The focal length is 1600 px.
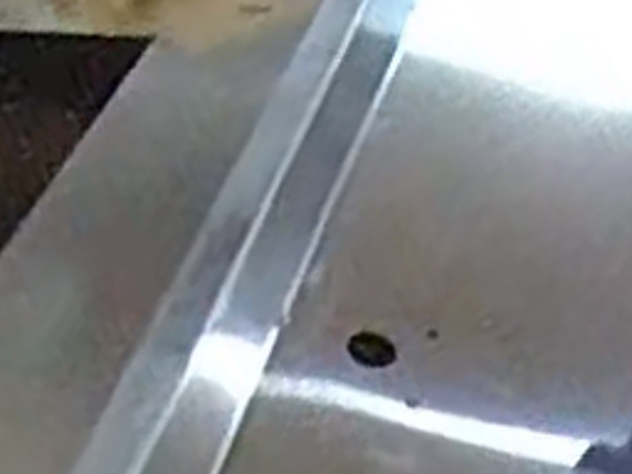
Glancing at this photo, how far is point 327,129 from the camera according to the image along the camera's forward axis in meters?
0.657

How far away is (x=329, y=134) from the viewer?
2.167ft

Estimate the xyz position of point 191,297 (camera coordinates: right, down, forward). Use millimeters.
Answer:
(-41, 20, 549)

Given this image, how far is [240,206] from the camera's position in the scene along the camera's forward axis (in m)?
0.578

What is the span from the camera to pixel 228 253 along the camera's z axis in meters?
0.565

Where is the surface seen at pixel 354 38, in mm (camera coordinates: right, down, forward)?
(16, -85, 683)

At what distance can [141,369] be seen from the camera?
1.728ft

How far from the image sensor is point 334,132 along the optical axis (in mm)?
662

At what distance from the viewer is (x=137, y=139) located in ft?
2.170

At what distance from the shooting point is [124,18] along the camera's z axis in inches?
31.05

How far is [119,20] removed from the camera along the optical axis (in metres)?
0.790
